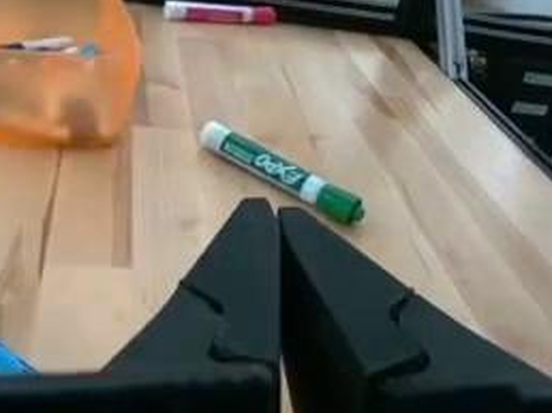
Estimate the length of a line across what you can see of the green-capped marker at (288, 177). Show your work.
True span ≈ 12.3 cm
Endpoints: (201, 131), (363, 217)
Span in the image = √((363 − 201)² + (217 − 131)²) = 183 px
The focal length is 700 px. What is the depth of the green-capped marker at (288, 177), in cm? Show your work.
Depth = focal length × true span / span in the image = 700 × 12.3 / 183 = 47.0 cm
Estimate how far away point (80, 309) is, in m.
0.314
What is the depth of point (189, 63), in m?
0.607
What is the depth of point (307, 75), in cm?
62.9
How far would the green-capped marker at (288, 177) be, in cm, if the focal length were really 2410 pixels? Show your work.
Depth = focal length × true span / span in the image = 2410 × 12.3 / 183 = 162.0 cm
